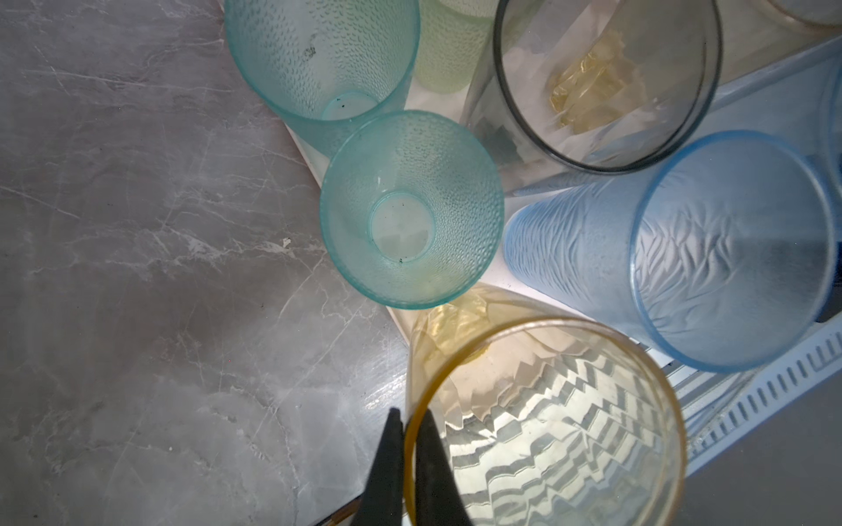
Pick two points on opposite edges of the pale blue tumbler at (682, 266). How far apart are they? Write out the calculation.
Actual size ~ 7.6 cm
Endpoints: (646, 171), (723, 371)
Size in pixels = sqrt((723 - 646)**2 + (371 - 171)**2) = 214 px
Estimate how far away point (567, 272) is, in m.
0.15
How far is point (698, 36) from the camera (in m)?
0.11
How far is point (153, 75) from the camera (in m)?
0.23
